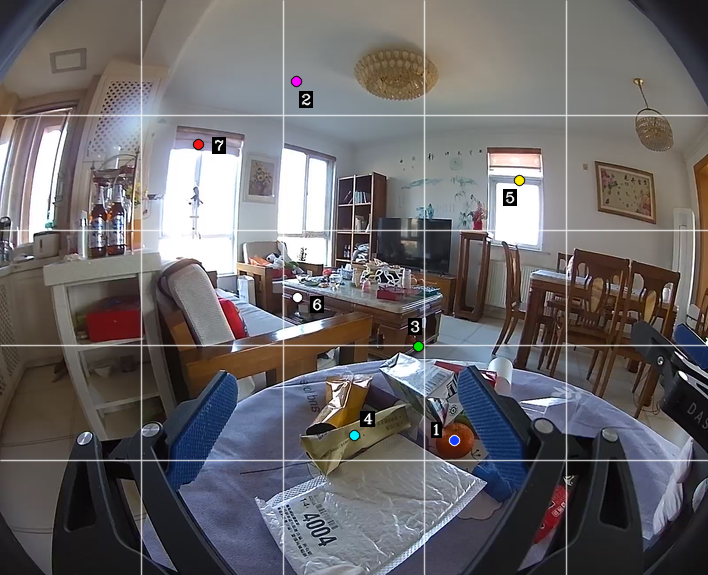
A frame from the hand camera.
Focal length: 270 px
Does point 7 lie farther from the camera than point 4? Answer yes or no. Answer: yes
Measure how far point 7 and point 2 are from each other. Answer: approx. 1.44 meters
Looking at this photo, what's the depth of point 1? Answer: approx. 0.23 meters
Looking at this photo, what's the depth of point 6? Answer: approx. 2.57 meters
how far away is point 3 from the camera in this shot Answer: approx. 2.14 meters
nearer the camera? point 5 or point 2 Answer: point 2
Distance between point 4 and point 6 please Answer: approx. 2.40 meters
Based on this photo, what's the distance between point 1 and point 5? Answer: approx. 3.84 meters
